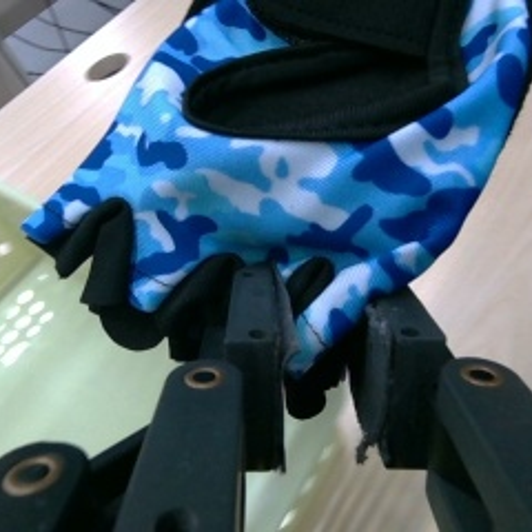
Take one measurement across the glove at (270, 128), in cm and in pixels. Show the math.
Actual size ≈ 6.6 cm
Edge pixels: (161, 44), (437, 256)
Apparent size = √((437 − 161)² + (256 − 44)²) = 348 px
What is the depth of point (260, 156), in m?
0.083
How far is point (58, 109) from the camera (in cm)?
47.9
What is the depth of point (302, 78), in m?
0.090
